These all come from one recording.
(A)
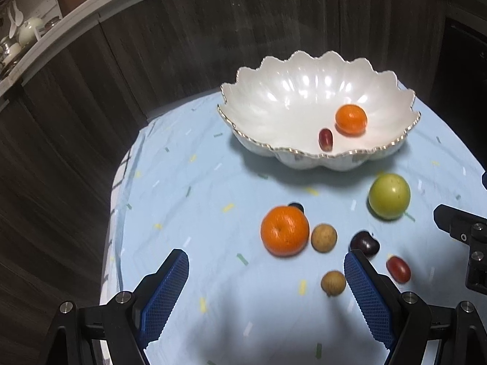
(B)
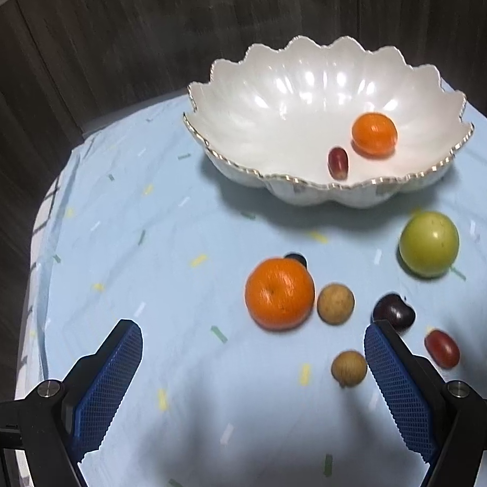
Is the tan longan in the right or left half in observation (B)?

Right

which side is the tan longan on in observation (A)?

Right

